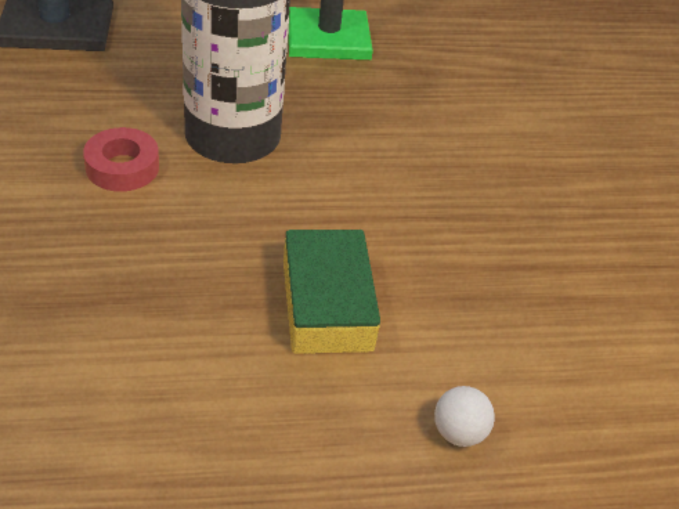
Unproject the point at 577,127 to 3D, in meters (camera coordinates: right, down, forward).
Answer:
(0.231, -0.123, 0.894)

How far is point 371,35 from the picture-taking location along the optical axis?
0.975 meters

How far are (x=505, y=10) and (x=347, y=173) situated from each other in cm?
35.3

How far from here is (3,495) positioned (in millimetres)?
567

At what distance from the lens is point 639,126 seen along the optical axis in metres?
0.906

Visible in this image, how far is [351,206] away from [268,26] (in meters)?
0.166

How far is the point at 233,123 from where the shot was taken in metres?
0.776

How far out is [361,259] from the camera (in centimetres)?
69.1

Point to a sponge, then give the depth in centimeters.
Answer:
(329, 291), 66.5 centimeters

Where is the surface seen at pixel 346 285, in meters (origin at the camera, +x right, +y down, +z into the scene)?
(0.005, 0.023, 0.670)

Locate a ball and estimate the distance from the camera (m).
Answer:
(463,415), 0.600 m

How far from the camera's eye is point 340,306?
65.6cm

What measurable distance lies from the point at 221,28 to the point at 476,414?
351 mm

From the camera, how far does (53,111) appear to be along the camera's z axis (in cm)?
83.4

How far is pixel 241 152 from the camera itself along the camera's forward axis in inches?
31.51

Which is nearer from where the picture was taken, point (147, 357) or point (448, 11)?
point (147, 357)

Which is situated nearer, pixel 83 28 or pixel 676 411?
pixel 676 411

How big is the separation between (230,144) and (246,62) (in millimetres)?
85

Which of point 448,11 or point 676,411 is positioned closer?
point 676,411
